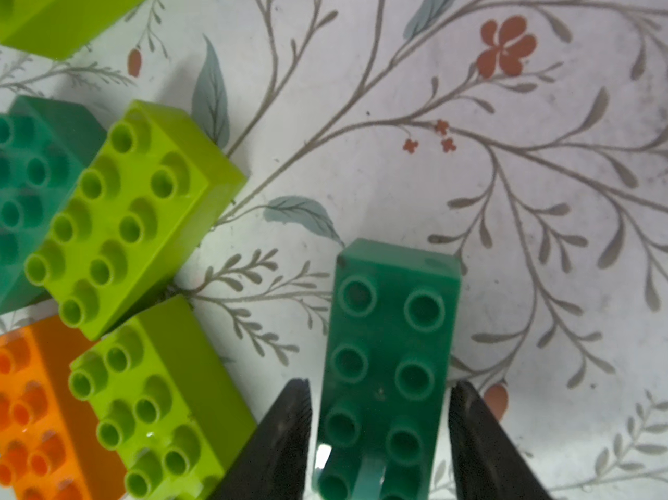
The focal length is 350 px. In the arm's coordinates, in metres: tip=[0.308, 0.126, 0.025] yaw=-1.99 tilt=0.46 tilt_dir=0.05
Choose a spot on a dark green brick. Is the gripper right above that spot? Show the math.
Dark green brick: pixel (390, 368)
Spot straight below the gripper: (381, 403)
Offset right in the image ≈ 0.004 m
Offset up in the image ≈ 0.014 m
Image right, in the arm's axes = (cos(yaw), sin(yaw)) = (cos(-1.99), sin(-1.99)) = (-0.407, -0.913)
Image up, in the arm's axes = (-sin(yaw), cos(yaw)) = (0.913, -0.407)
Move = offset right × image right + offset up × image up = 0.004 × (-0.407, -0.913) + 0.014 × (0.913, -0.407) = (0.011, -0.009) m
Goal = tip + move = (0.308, 0.126) + (0.011, -0.009) = (0.319, 0.117) m
Distance to move = √(0.011² + (-0.009)²) = 0.014 m
Lined up (within 0.02 m)? 0.014 < 0.02, so yes
